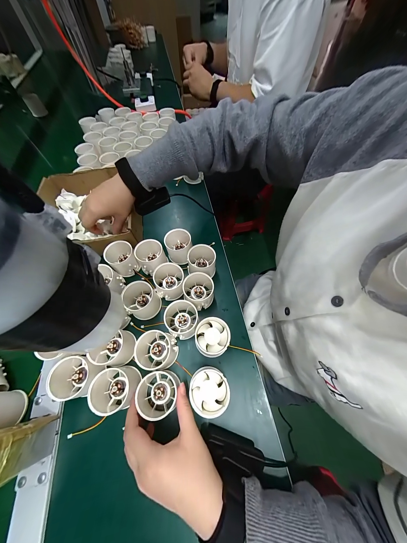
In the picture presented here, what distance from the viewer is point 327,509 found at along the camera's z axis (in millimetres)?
185

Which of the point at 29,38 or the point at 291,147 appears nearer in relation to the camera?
the point at 291,147

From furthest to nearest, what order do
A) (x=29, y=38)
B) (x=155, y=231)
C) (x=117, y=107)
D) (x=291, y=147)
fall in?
(x=29, y=38), (x=117, y=107), (x=155, y=231), (x=291, y=147)

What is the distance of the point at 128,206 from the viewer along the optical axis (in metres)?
0.318

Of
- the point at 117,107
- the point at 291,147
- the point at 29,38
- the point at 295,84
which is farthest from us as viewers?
the point at 29,38

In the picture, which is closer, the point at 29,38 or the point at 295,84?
the point at 295,84

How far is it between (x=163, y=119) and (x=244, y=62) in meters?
0.340

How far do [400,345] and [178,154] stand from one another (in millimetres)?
353

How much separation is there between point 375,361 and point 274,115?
307mm

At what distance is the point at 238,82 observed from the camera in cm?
63.1

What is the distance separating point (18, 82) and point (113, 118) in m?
1.023

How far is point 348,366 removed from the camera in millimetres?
185

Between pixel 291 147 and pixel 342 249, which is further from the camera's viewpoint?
pixel 291 147

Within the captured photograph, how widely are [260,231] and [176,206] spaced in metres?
1.024

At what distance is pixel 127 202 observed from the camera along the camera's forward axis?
1.026 ft

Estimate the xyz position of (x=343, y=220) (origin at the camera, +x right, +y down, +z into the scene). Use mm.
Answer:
(155, -57, 196)

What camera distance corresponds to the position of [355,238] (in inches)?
7.25

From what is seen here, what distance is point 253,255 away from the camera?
1443 mm

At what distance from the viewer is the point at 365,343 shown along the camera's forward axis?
17.5 cm

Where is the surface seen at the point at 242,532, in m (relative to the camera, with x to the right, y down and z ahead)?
(0.035, 0.232, 0.158)

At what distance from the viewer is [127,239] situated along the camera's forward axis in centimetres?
33.7

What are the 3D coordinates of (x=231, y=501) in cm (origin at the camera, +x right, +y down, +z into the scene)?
(2.7, 22.2, 17.1)

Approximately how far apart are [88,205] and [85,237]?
0.278 feet
